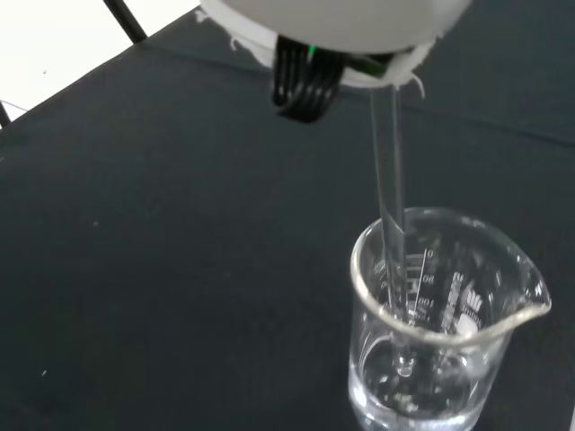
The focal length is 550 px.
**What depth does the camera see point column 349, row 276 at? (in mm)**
335 millimeters

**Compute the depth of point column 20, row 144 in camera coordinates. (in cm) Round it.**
45 centimeters

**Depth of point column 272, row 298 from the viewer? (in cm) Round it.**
32 centimeters

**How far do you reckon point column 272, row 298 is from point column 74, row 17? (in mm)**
2469 millimeters

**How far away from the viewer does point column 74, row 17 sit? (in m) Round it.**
2.42 meters

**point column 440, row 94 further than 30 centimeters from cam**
Yes

